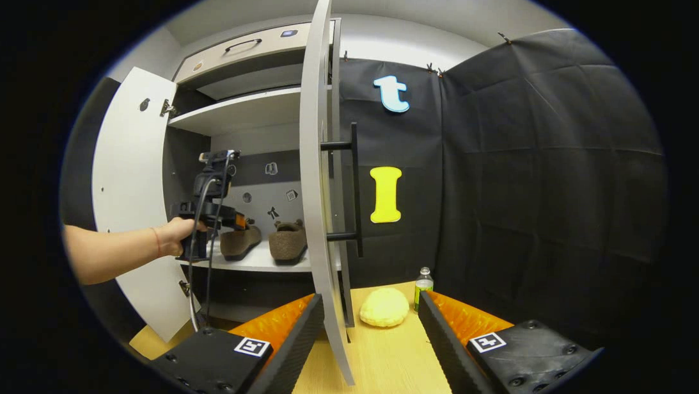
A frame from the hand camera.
Please tell me whether the spot at column 496, row 293 or the spot at column 386, row 91 is farther from the camera.
the spot at column 386, row 91
The spot at column 443, row 225 nearer to the lens than the spot at column 353, row 329? True or false?
false
how far apart the spot at column 524, row 178 and the spot at column 386, row 91
0.833 m
